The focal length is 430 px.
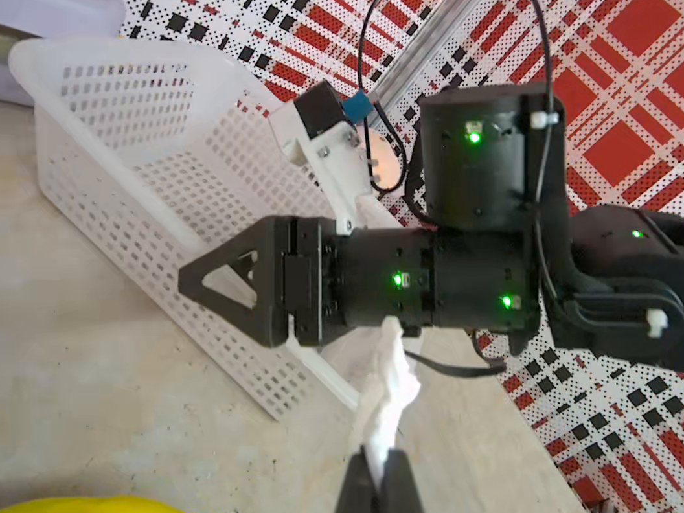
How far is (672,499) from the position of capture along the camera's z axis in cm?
60.8

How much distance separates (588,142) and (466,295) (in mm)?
553

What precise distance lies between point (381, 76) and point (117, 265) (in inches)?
24.21

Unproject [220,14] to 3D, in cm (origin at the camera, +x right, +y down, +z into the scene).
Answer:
(-16.0, -30.5, 58.2)

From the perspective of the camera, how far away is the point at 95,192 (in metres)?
0.34

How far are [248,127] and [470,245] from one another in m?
0.39

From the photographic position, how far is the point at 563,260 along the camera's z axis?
8.18 inches

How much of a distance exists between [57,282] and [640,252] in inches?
14.75

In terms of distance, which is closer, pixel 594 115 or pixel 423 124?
pixel 423 124

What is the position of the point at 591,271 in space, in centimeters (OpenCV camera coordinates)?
(12.7, 0.6, 21.3)

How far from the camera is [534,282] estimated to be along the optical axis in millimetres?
223

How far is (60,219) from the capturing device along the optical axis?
368 millimetres

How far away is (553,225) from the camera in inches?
8.18

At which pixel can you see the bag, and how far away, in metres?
(386, 382), 0.097 metres

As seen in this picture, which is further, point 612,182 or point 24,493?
point 612,182

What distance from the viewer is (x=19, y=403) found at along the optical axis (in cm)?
27.8

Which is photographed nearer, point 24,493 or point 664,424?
point 24,493

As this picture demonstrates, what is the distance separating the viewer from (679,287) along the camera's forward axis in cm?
19.5
